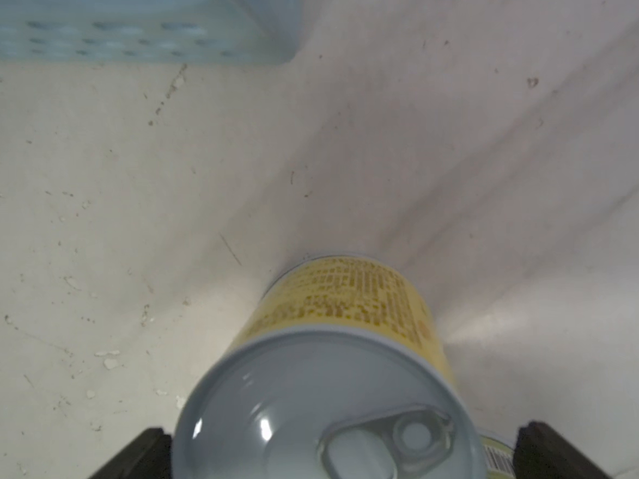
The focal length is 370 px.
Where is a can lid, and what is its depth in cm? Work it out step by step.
Position in the image: (331, 462)
Edges: (173, 448), (482, 448)
Apparent size = 482 - 173 = 309 px
Physical size ~ 7.5 cm
Distance = focal length * physical size / apparent size = 370 * 7.5 / 309 = 9.0 cm
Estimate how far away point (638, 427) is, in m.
0.144
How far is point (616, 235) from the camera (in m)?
0.132
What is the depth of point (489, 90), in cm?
12.6
